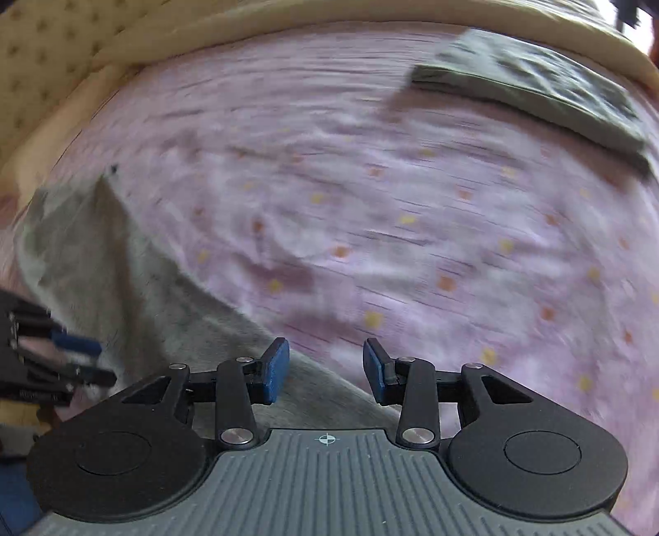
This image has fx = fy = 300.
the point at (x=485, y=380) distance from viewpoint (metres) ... 0.080
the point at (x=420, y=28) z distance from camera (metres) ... 0.422
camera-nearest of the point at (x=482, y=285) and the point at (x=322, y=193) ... point at (x=482, y=285)
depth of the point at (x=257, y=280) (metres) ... 0.237
